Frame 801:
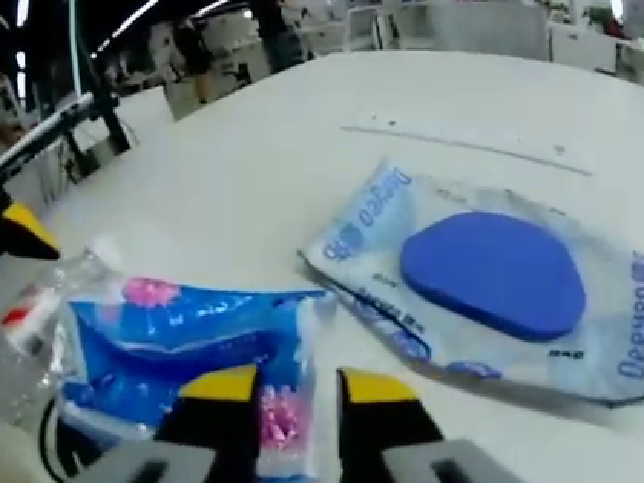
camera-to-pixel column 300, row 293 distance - 181 mm
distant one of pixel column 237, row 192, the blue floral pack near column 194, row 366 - Pixel column 237, row 192
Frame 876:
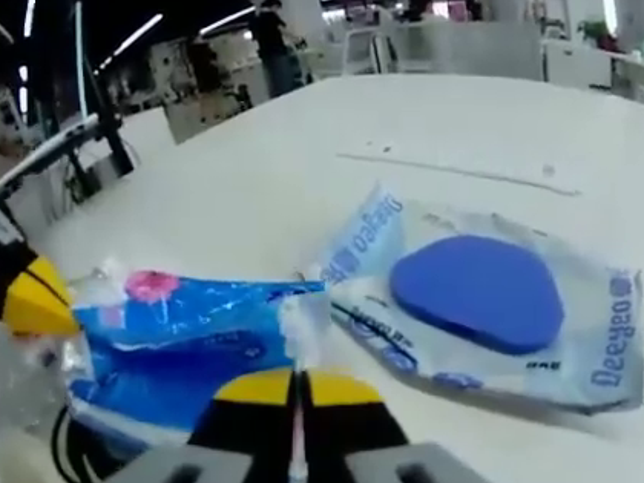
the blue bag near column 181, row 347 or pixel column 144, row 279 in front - The blue bag near column 181, row 347
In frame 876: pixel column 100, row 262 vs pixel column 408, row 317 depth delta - 130 mm
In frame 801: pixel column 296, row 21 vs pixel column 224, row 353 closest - Pixel column 224, row 353
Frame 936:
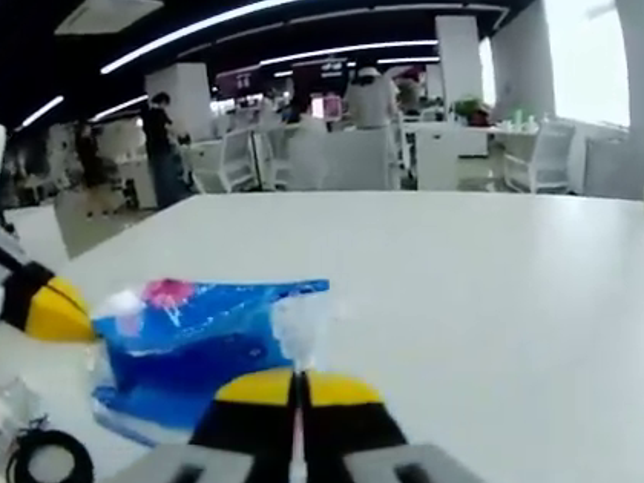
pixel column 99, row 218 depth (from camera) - 3900 mm
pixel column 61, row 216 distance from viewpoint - 4159 mm
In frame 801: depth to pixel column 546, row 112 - 327 mm
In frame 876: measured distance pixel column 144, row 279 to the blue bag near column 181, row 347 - 67 mm
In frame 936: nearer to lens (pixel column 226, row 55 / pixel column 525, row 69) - Pixel column 525, row 69
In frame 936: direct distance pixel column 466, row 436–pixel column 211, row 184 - 3098 mm
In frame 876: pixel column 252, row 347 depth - 136 mm
